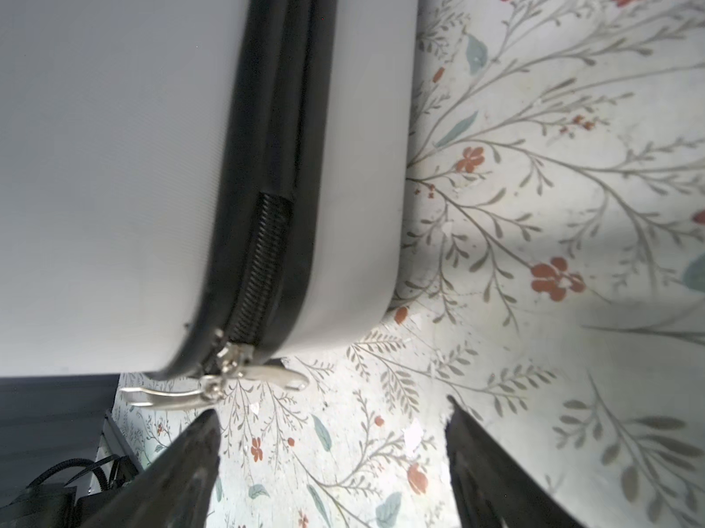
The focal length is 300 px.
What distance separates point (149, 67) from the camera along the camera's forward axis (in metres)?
0.08

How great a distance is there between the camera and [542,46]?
0.16m

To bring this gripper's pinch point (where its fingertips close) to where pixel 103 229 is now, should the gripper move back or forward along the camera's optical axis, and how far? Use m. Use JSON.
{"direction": "back", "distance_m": 0.022}

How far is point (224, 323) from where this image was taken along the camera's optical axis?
0.320 ft

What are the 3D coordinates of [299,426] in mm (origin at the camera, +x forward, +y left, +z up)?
(224, 41, -114)

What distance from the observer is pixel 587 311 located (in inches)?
5.06

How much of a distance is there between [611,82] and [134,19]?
18.5 centimetres

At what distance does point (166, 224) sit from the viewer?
8.3 cm

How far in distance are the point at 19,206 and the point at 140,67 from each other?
0.04m

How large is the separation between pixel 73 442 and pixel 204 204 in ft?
2.60

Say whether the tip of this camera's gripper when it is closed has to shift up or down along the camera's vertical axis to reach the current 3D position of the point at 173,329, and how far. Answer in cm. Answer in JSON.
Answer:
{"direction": "up", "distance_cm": 2.9}

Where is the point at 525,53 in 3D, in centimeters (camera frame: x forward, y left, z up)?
(16.5, -9.4, 10.7)

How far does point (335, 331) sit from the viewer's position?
144 millimetres

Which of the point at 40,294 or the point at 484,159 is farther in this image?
the point at 484,159

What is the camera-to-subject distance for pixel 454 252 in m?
0.17

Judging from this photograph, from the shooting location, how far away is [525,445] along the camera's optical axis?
13.3 cm

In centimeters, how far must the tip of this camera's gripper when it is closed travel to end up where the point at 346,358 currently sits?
11.2

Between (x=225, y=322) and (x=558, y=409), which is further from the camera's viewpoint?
(x=558, y=409)

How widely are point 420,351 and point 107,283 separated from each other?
148 mm

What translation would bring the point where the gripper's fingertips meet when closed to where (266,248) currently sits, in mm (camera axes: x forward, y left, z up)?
(3, 22, 53)

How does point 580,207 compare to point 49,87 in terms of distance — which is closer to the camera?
point 49,87

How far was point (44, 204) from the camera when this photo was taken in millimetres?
65

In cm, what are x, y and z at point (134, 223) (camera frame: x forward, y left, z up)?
(7.8, 6.0, 1.1)

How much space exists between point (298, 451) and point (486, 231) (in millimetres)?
192

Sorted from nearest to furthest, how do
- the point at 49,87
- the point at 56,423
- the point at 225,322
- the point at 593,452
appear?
the point at 49,87, the point at 225,322, the point at 593,452, the point at 56,423

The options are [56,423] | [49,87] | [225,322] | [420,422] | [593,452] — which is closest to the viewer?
[49,87]

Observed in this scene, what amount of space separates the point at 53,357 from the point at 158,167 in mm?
54
